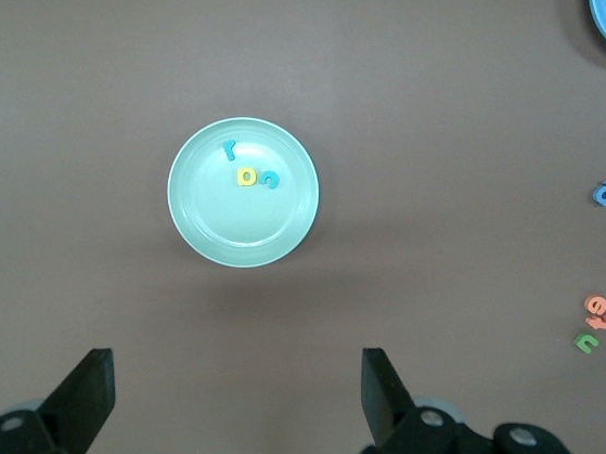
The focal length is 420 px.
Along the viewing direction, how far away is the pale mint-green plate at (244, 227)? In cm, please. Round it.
Estimated at 57 cm.

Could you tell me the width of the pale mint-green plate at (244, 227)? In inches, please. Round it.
Probably around 8 in.

